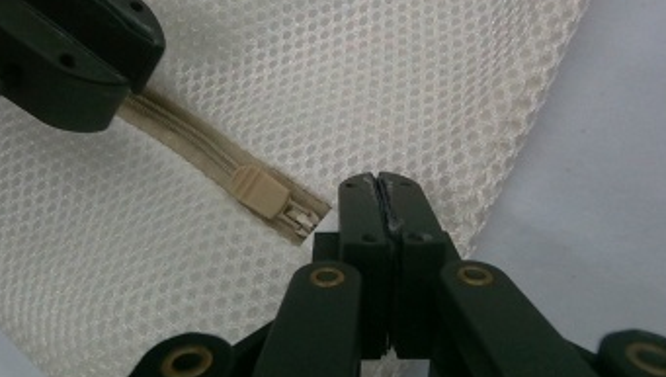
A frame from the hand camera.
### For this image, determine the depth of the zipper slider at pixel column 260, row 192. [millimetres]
107

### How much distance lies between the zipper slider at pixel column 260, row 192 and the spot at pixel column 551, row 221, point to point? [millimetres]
75

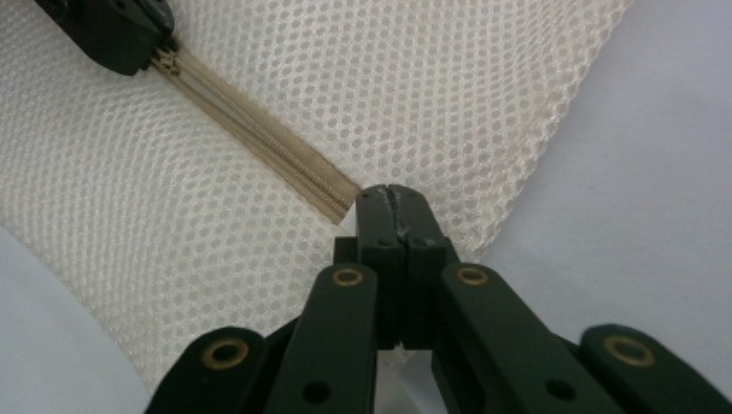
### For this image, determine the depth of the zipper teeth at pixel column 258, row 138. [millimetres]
115

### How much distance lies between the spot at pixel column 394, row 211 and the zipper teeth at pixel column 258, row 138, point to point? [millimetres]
53

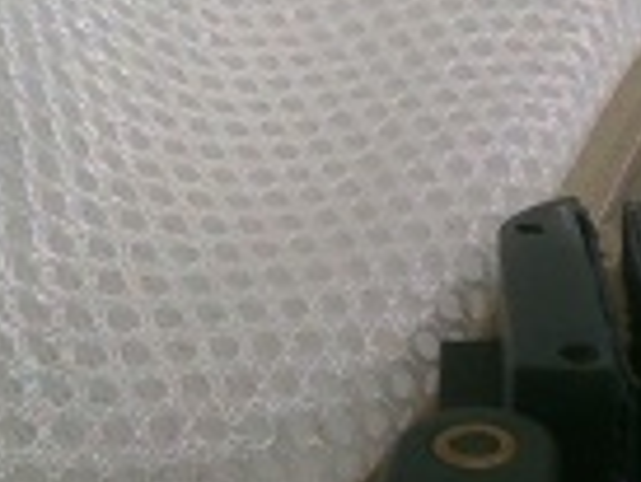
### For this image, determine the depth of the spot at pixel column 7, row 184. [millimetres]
122

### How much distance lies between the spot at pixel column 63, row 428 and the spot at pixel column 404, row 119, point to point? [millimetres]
63

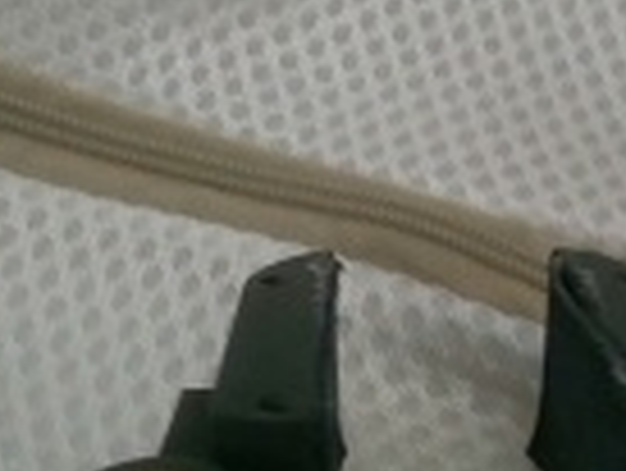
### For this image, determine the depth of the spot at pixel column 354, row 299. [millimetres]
138

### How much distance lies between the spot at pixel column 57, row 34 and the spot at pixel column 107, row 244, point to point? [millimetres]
37

